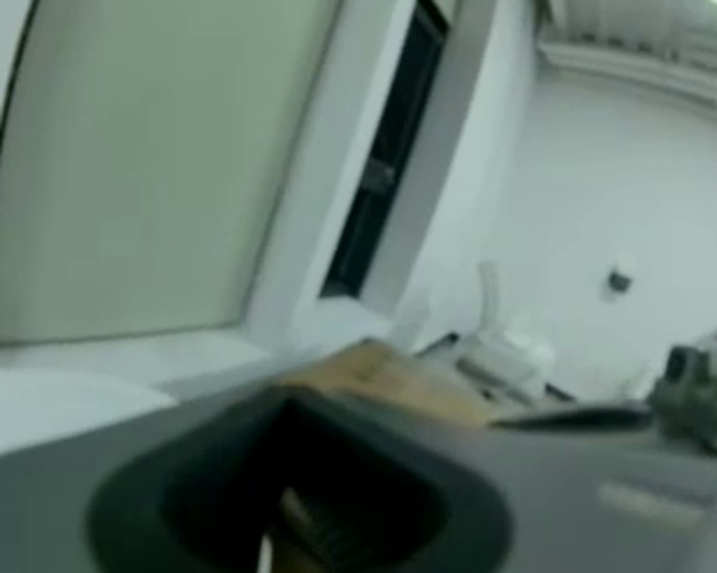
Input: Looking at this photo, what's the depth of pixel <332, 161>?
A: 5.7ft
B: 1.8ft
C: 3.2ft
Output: C: 3.2ft
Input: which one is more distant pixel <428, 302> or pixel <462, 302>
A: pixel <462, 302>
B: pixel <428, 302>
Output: A: pixel <462, 302>
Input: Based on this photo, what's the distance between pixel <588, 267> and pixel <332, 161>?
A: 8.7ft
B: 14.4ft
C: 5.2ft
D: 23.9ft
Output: A: 8.7ft
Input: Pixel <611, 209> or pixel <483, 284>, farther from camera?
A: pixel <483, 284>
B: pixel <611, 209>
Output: B: pixel <611, 209>
